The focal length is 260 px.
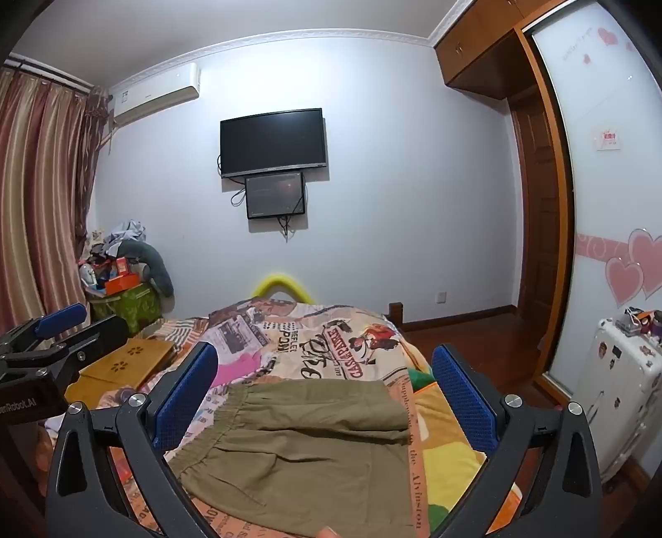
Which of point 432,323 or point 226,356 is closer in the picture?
point 226,356

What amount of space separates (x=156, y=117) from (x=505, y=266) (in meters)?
3.30

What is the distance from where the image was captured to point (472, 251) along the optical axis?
1.90 meters

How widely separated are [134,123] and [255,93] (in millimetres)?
1135

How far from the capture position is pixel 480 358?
1459 mm

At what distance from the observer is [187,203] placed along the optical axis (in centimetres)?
165.4

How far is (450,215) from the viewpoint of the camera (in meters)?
1.82

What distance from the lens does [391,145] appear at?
5.534 ft

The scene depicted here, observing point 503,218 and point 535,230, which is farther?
point 503,218

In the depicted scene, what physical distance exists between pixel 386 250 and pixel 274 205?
85.2 centimetres

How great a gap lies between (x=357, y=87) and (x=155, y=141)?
5.406ft

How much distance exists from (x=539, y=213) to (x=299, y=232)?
77.27 inches

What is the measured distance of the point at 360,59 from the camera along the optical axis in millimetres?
1519

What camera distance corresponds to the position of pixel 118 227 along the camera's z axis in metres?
1.51

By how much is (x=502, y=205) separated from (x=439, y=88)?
3.719 ft

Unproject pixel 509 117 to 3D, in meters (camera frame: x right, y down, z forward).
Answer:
(1.650, -1.394, 1.625)

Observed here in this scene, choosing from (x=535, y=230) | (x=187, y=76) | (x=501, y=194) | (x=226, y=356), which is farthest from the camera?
(x=501, y=194)

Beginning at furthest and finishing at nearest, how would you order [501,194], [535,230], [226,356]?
[501,194] → [535,230] → [226,356]

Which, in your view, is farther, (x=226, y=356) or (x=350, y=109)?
(x=350, y=109)

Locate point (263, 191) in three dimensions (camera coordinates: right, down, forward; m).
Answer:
(-0.445, -0.520, 1.619)

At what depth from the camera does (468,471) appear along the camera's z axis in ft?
0.97

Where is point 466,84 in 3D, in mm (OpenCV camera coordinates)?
(1130, -1530, 1492)

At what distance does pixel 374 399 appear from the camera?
1.669 ft
